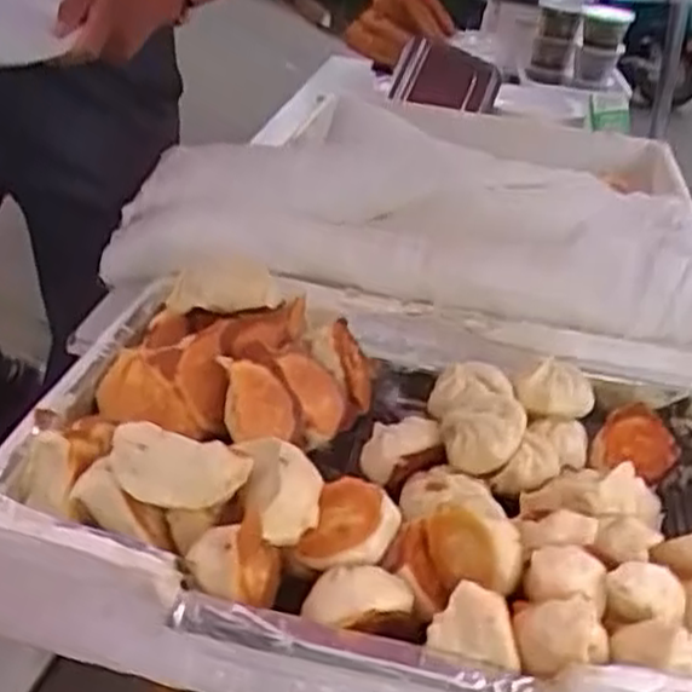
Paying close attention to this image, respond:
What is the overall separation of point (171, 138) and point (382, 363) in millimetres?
466

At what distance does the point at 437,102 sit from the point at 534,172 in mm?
557

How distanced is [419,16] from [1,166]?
1.27 m

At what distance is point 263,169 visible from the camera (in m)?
1.12

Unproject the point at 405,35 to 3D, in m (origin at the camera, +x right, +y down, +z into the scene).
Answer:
(0.137, -0.712, 2.159)

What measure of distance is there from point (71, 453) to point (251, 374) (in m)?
0.19

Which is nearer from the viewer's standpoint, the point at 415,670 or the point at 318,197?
the point at 415,670

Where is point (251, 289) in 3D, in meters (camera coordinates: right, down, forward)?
(-0.094, -0.056, 0.922)

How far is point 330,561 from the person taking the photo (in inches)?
26.70

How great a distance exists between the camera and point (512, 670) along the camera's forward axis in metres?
0.61

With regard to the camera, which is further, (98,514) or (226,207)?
(226,207)

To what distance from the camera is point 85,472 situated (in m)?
0.67

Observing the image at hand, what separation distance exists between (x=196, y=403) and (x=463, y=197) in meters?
0.46

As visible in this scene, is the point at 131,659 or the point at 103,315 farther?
the point at 103,315

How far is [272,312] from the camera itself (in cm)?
88.1

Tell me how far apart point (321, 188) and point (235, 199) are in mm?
107

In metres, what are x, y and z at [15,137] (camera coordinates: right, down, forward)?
(-0.382, -0.241, 1.069)

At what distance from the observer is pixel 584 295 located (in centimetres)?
100.5

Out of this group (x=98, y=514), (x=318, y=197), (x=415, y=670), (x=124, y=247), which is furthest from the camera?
(x=318, y=197)

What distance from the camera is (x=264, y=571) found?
0.69 metres

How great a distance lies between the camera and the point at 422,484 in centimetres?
79.1

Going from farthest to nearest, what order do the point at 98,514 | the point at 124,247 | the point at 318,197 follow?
the point at 318,197, the point at 124,247, the point at 98,514

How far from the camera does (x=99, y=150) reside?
3.566 ft
